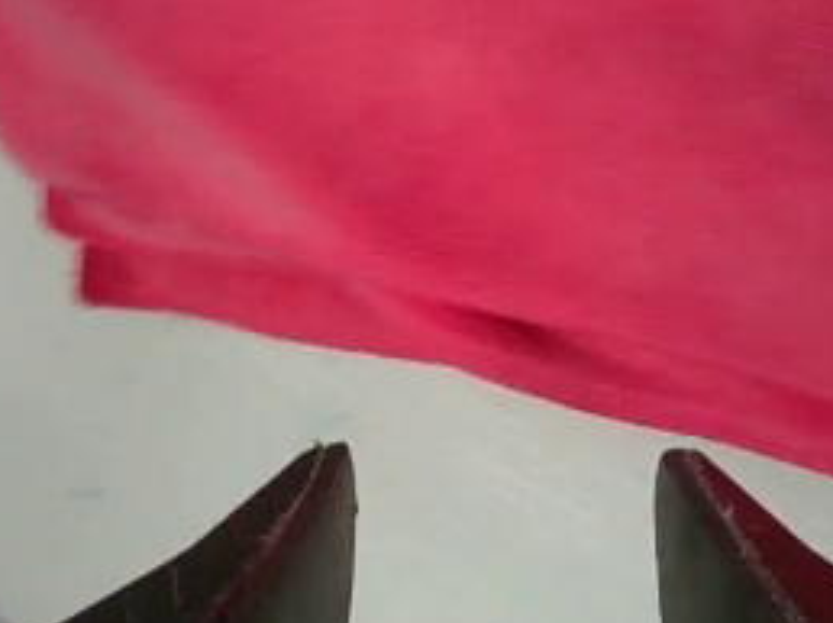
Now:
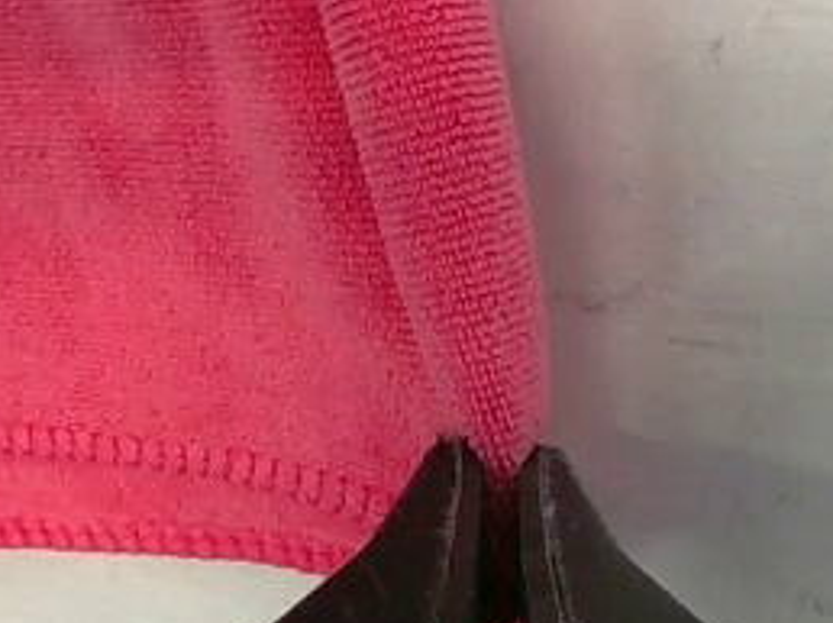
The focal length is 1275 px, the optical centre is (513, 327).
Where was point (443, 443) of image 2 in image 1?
on the gripper
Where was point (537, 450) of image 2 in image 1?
on the gripper
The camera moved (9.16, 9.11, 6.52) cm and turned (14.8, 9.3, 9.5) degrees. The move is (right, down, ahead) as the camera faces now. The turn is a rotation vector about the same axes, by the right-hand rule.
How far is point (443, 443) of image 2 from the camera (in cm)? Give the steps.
Same point in image 1: it moves with the camera, so can't triangulate
Depth by eye ≈ 14.5 cm
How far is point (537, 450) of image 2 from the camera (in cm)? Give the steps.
Same point in image 1: it moves with the camera, so can't triangulate
Depth by eye ≈ 14.4 cm
